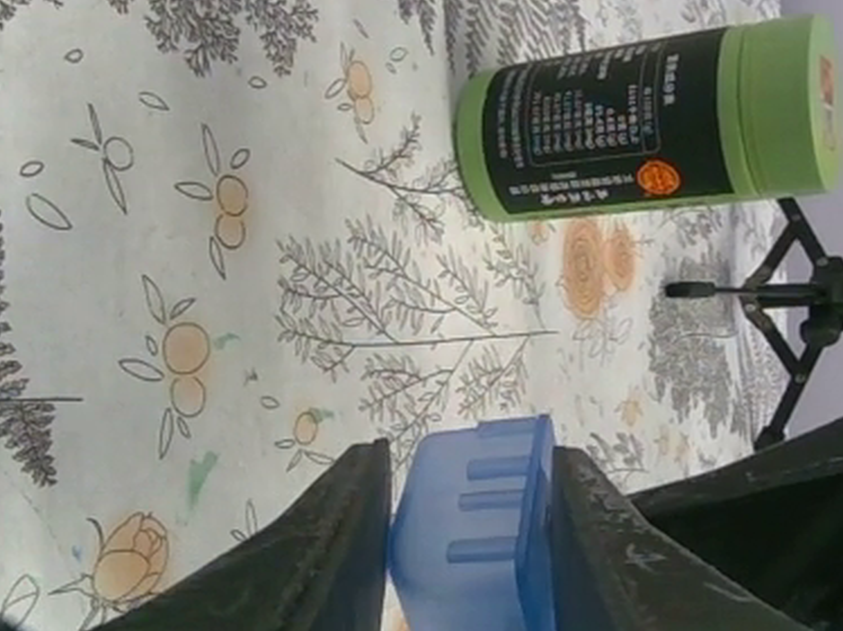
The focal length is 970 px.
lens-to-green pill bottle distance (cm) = 26
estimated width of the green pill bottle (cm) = 5
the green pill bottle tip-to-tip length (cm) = 11
